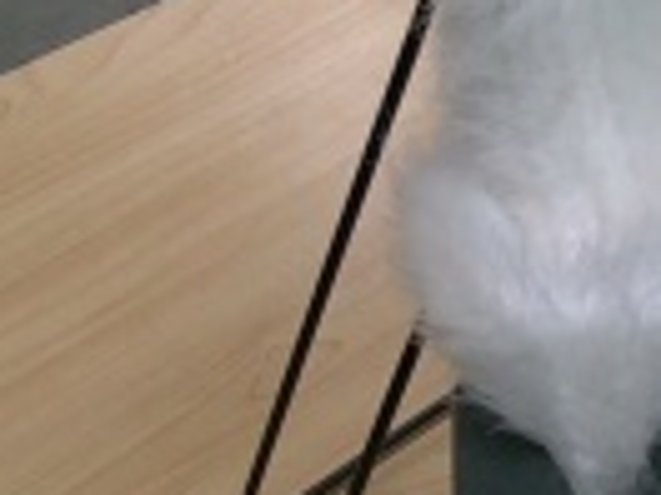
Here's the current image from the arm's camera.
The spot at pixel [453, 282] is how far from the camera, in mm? roughly 91 millimeters
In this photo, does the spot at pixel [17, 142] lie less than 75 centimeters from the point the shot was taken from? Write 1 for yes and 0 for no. 1
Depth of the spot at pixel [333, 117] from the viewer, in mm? roughly 398 millimeters
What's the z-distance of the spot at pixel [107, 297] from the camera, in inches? roughly 13.6 inches
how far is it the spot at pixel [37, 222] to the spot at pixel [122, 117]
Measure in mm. roughly 56 millimeters
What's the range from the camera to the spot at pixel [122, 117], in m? roughly 0.408 meters
